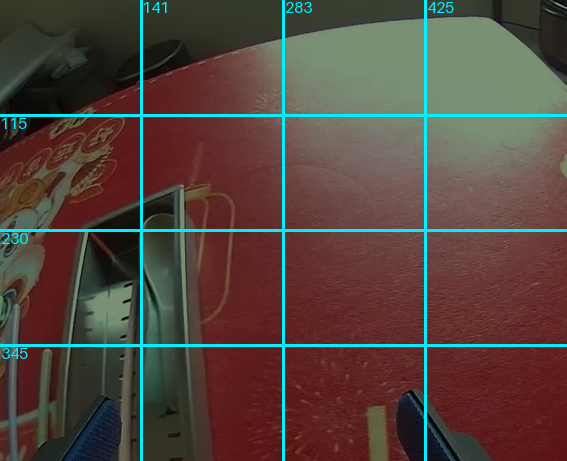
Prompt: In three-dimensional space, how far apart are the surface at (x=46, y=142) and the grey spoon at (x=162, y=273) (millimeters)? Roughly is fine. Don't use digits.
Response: Four hundred seventy-eight millimetres

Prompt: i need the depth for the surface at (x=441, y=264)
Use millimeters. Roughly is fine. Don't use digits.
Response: Two hundred thirty-three millimetres

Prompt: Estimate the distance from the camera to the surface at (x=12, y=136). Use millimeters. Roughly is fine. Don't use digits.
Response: Eight hundred twenty-eight millimetres

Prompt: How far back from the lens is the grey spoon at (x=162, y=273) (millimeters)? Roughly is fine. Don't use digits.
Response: Two hundred fifty-nine millimetres

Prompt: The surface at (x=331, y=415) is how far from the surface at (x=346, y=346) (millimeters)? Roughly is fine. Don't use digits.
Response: Forty-two millimetres

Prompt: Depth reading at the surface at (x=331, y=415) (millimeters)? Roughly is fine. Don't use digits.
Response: One hundred eighty-nine millimetres

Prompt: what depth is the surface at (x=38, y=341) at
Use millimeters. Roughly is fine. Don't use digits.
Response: Two hundred seventy-five millimetres

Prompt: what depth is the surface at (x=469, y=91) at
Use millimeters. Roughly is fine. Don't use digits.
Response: Three hundred fifty millimetres

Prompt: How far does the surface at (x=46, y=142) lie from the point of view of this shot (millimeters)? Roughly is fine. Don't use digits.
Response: Five hundred fifty-eight millimetres

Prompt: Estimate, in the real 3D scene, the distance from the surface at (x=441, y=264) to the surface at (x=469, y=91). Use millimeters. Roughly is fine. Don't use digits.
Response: Two hundred twenty-six millimetres

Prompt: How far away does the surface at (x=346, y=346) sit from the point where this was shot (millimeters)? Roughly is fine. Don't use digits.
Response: Two hundred fourteen millimetres

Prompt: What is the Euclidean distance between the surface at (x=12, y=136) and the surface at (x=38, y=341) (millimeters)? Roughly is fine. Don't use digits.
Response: Eight hundred thirty-eight millimetres

